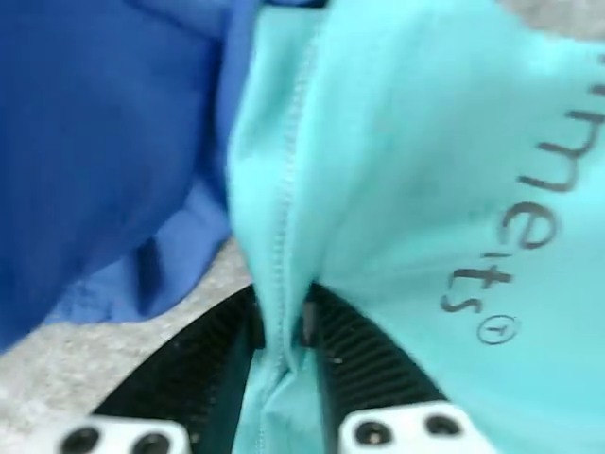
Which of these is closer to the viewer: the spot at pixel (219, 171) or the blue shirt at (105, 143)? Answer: The blue shirt at (105, 143), I think.
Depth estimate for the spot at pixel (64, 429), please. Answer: I'd estimate 7.1 centimeters.
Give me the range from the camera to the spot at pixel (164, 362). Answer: Approximately 9.0 centimeters.
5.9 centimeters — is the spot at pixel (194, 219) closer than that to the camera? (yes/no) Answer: No
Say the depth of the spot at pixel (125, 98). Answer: 7.1 centimeters, roughly.
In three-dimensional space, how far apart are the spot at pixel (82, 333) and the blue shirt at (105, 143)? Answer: Roughly 7.6 centimeters.
